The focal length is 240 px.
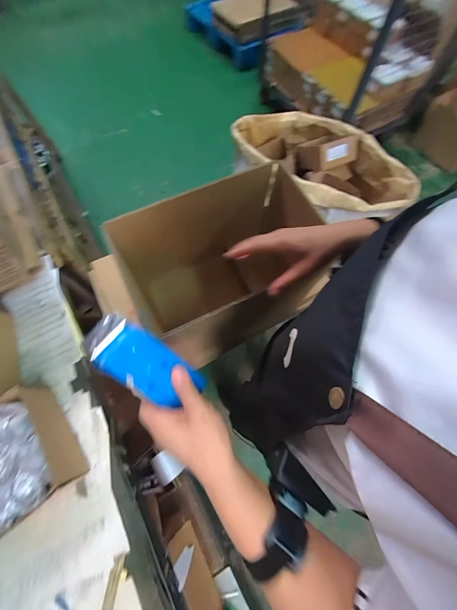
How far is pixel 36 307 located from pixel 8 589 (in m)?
0.49

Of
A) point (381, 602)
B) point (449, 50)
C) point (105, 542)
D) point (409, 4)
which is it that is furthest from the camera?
point (449, 50)

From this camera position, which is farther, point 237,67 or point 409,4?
point 237,67

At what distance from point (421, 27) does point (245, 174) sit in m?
1.71

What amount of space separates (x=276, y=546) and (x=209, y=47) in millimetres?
2750

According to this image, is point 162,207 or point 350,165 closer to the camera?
point 162,207

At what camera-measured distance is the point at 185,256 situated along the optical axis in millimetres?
706

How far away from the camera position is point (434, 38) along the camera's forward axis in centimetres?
135.8

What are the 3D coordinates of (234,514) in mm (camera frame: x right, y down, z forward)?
(6, 190, 223)

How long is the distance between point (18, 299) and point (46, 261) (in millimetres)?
110

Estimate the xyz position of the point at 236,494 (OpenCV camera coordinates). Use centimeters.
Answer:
(0.8, 17.8, 23.0)

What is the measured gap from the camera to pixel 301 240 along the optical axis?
0.33 metres

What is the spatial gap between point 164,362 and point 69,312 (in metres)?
0.41

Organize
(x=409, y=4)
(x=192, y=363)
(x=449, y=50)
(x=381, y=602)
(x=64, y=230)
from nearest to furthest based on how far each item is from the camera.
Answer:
(x=381, y=602) < (x=192, y=363) < (x=64, y=230) < (x=409, y=4) < (x=449, y=50)

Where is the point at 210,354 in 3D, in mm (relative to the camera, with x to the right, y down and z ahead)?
(-54, 145, 712)

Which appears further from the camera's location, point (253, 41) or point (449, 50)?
point (253, 41)

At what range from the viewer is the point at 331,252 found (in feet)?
1.07

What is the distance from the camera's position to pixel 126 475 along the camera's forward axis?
461 millimetres

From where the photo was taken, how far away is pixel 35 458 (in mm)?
389

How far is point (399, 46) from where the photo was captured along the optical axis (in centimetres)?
130.7

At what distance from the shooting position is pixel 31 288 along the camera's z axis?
576 millimetres

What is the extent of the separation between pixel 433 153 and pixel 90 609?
99.55 inches

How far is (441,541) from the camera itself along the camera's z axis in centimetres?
10.9
